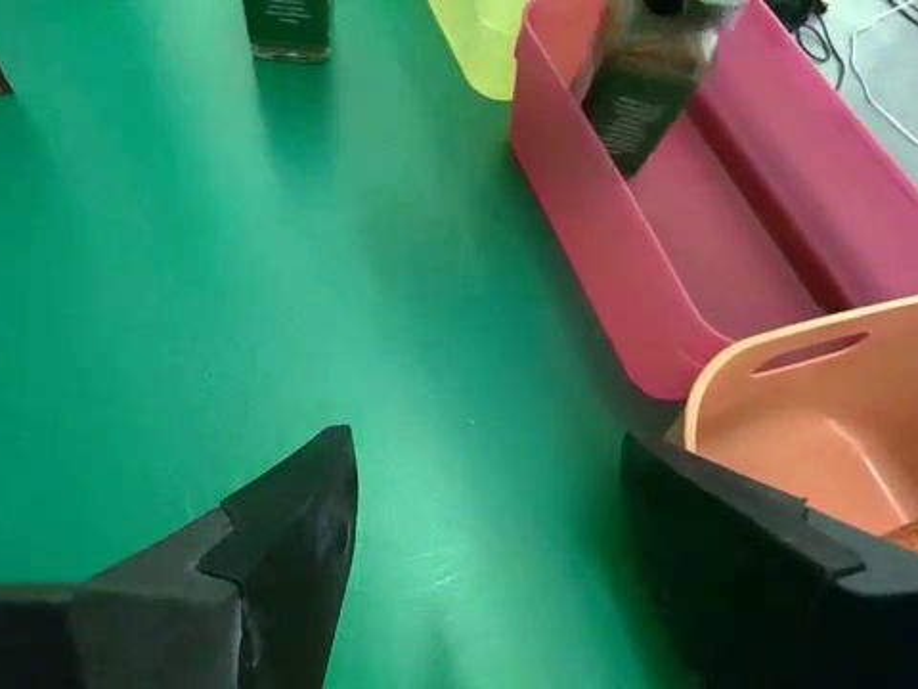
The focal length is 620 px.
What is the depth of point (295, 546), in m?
0.071
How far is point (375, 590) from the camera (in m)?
0.219
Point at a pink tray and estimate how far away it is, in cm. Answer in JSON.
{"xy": [769, 228], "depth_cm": 31.8}
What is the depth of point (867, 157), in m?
0.268
